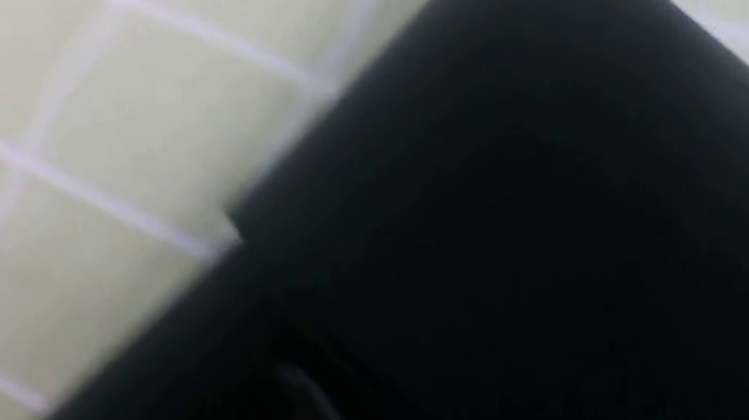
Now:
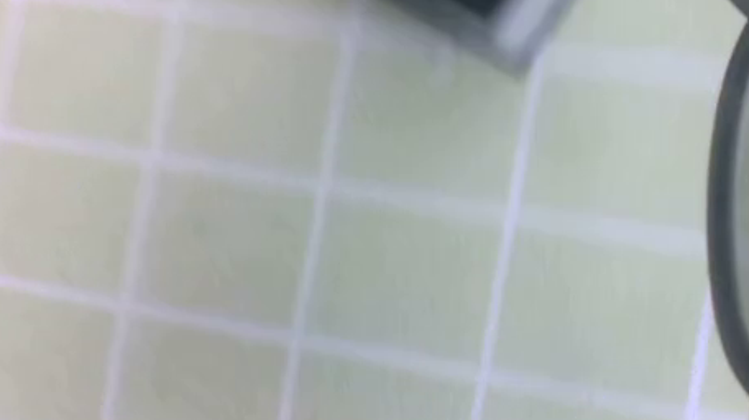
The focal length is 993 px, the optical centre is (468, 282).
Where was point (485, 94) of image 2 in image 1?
out of view
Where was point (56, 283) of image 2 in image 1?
out of view
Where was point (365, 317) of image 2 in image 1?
out of view
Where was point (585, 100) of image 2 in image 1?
out of view
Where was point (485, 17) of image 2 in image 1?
out of view
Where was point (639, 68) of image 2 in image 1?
out of view
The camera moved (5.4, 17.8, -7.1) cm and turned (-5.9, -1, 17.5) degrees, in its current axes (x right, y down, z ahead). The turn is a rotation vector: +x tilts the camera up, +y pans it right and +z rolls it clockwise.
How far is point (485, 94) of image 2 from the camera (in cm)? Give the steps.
In image 1: out of view, so can't triangulate
Estimated depth ~ 24.8 cm
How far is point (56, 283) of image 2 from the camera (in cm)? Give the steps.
In image 1: out of view, so can't triangulate
Estimated depth ~ 27.5 cm
